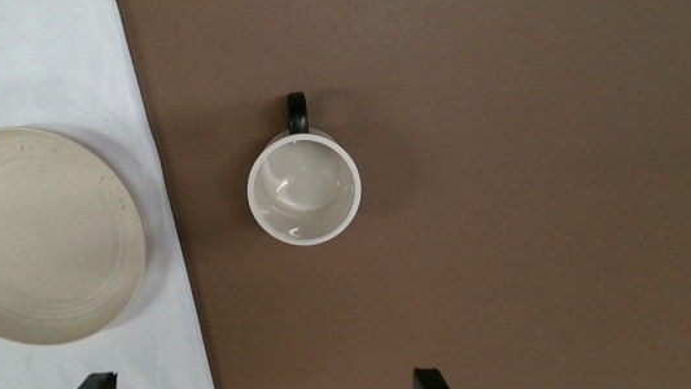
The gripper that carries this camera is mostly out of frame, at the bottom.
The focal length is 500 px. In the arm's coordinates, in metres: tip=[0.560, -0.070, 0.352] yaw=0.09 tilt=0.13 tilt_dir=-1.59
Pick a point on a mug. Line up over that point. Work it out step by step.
Mug: pixel (304, 184)
Spot straight below the gripper: (289, 172)
Offset right in the image ≈ 0.015 m
Offset up in the image ≈ -0.013 m
Image right, in the arm's axes = (cos(yaw), sin(yaw)) = (cos(0.09), sin(0.09)) = (0.996, 0.090)
Image up, in the arm's axes = (-sin(yaw), cos(yaw)) = (-0.090, 0.996)
Move = offset right × image right + offset up × image up = 0.015 × (0.996, 0.090) + (-0.013) × (-0.090, 0.996) = (0.016, -0.012) m
Goal = tip + move = (0.560, -0.070) + (0.016, -0.012) = (0.576, -0.082) m
Distance to move = √(0.016² + (-0.012)²) = 0.02000 m
Lined up to begin with (within 0.02 m)? 0.02000 ≥ 0.02, so no
